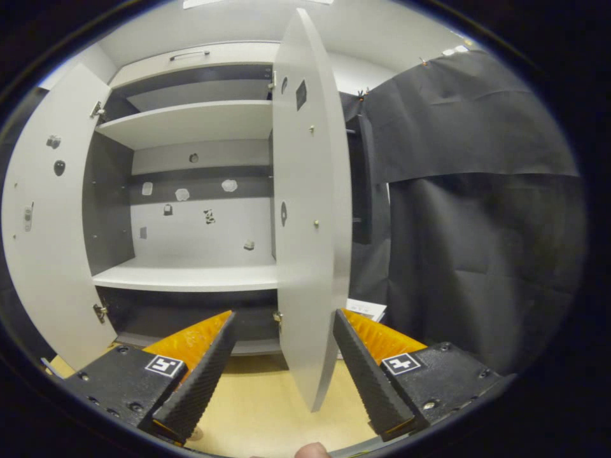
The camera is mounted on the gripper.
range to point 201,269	18.9 inches
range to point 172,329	17.0 inches
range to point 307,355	8.6 inches
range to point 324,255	6.6 inches
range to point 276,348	17.6 inches
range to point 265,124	19.1 inches
